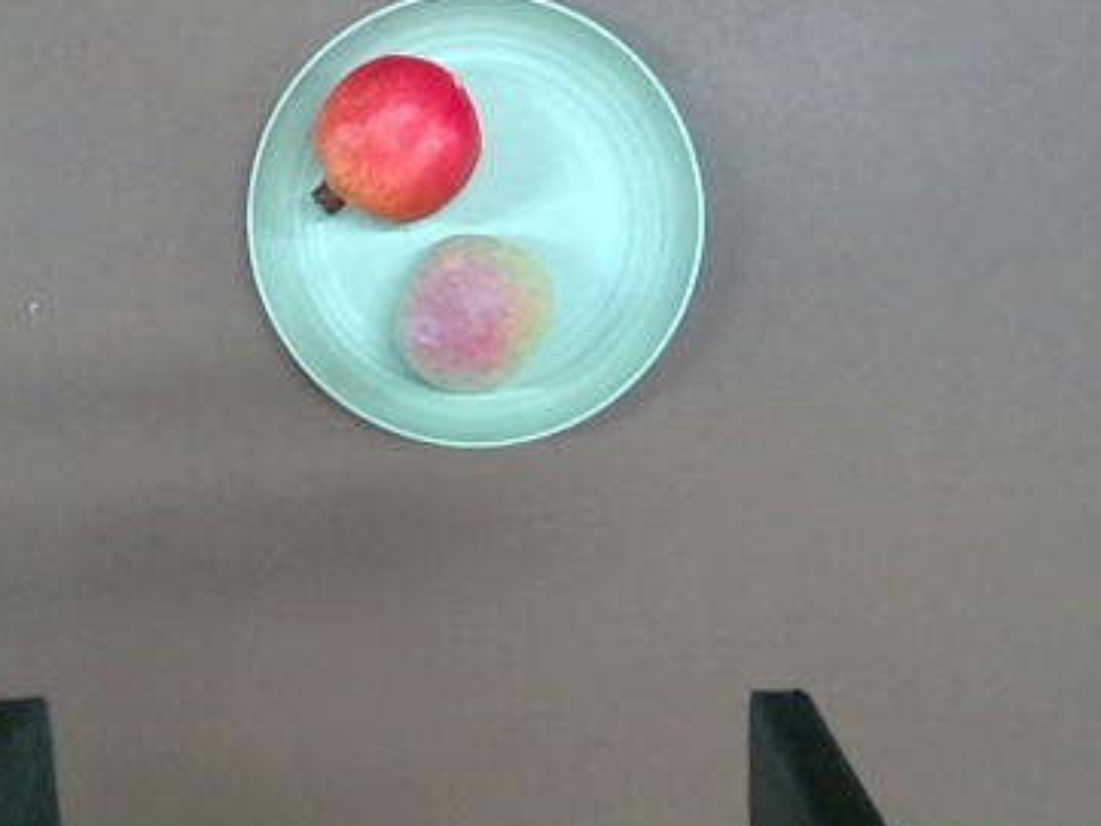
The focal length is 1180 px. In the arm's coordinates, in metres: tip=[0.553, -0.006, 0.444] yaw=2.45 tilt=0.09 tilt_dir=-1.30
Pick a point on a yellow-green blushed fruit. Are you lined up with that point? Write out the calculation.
Yellow-green blushed fruit: at (477, 312)
Spot straight below the gripper: (510, 360)
Offset right in the picture ≈ -0.015 m
Offset up in the picture ≈ 0.023 m
Picture right, in the arm's axes = (cos(yaw), sin(yaw)) = (cos(2.45), sin(2.45)) = (-0.770, 0.638)
Picture up, in the arm's axes = (-sin(yaw), cos(yaw)) = (-0.638, -0.770)
Move = offset right · picture right + offset up · picture up = -0.015 · (-0.770, 0.638) + 0.023 · (-0.638, -0.770) = (-0.003, -0.027) m
New position = tip + move = (0.553, -0.006) + (-0.003, -0.027) = (0.550, -0.033) m
Distance to move = √((-0.003)² + (-0.027)²) = 0.027 m
Lined up (within 0.02 m)? 0.027 ≥ 0.02, so no
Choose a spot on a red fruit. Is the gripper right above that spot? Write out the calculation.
Red fruit: at (401, 135)
Spot straight below the gripper: (510, 360)
Offset right in the picture ≈ -0.048 m
Offset up in the picture ≈ 0.105 m
Picture right, in the arm's axes = (cos(yaw), sin(yaw)) = (cos(2.45), sin(2.45)) = (-0.770, 0.638)
Picture up, in the arm's axes = (-sin(yaw), cos(yaw)) = (-0.638, -0.770)
Move = offset right · picture right + offset up · picture up = -0.048 · (-0.770, 0.638) + 0.105 · (-0.638, -0.770) = (-0.030, -0.111) m
New position = tip + move = (0.553, -0.006) + (-0.030, -0.111) = (0.523, -0.117) m
Distance to move = √((-0.030)² + (-0.111)²) = 0.115 m
Lined up (within 0.02 m)? 0.115 ≥ 0.02, so no
